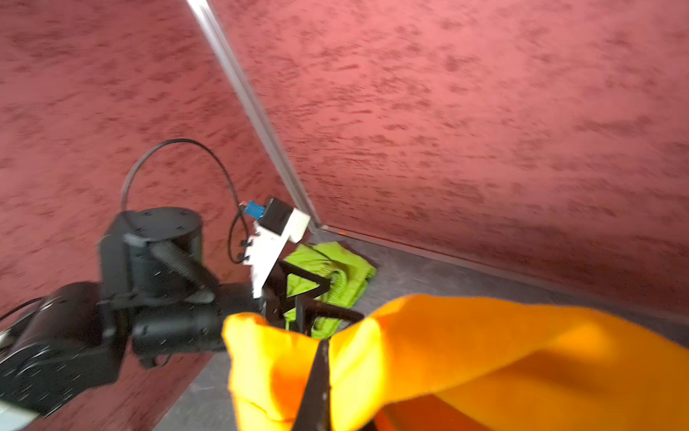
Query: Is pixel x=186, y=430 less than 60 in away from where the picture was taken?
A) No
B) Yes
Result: B) Yes
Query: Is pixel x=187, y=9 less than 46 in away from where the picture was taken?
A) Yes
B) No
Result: A) Yes
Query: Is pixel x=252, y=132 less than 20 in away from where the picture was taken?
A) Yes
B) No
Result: B) No
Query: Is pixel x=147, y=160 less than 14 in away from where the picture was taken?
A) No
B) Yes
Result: A) No
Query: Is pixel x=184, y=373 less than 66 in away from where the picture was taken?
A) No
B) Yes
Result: B) Yes
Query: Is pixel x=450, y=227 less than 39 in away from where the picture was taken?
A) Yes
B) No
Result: A) Yes
